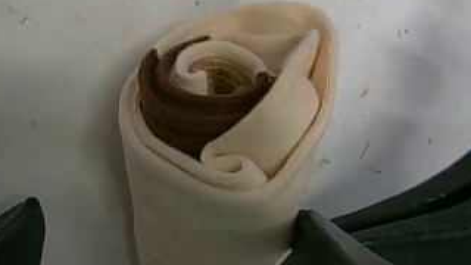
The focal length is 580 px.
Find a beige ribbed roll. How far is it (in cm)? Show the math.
Pixel: (224, 111)
Edges: (130, 181), (314, 155)
Apparent span = √((314 - 130)² + (181 - 155)²) = 186 px
True span ≈ 4.6 cm
Depth = focal length · true span / apparent span = 580 · 4.6 / 186 = 14.3 cm
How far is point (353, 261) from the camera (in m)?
0.105
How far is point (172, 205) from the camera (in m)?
0.140
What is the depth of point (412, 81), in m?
0.284
